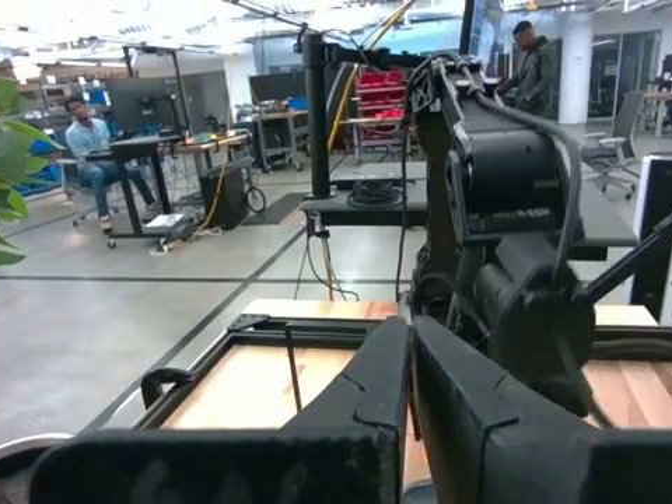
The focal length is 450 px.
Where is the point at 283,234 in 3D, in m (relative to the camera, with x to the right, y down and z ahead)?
(-0.522, -0.175, 4.625)

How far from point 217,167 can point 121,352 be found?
2.770 m

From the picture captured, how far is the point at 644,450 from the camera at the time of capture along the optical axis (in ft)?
0.109

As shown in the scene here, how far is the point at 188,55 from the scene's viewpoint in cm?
554.1

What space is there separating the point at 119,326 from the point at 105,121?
3150 millimetres

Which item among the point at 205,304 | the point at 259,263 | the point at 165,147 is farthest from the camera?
the point at 165,147

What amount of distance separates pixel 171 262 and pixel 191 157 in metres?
1.678

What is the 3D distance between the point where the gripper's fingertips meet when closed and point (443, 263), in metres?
0.549

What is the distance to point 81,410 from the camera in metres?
2.230

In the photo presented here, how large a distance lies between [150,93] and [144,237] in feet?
4.819

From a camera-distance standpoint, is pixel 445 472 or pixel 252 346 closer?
pixel 445 472

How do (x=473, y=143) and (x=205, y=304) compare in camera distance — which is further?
(x=205, y=304)

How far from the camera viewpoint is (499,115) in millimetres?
360

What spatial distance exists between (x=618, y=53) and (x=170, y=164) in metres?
5.341

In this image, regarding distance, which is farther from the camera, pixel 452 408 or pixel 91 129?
pixel 91 129

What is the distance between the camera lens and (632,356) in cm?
64.6

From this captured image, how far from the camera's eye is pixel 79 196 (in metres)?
5.813

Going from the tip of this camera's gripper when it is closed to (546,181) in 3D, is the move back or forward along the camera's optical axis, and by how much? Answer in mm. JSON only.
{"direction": "forward", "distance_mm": 193}

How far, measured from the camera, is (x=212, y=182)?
495.5 cm

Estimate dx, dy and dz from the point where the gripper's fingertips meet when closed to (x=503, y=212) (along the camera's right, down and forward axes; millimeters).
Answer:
(99, -48, 202)

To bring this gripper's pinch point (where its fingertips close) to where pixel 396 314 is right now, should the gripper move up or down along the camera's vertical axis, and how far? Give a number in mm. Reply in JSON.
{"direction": "down", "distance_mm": 96}

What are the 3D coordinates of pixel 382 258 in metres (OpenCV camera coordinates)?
(0.369, 0.050, 3.529)

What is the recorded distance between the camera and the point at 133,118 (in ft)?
14.622

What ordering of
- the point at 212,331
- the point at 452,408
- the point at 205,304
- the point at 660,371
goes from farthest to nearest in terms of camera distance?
the point at 205,304 > the point at 212,331 > the point at 660,371 > the point at 452,408

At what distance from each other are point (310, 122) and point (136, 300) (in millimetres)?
2733

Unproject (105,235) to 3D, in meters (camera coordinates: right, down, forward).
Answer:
(-2.535, -0.176, 5.173)

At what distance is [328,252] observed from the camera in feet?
4.640
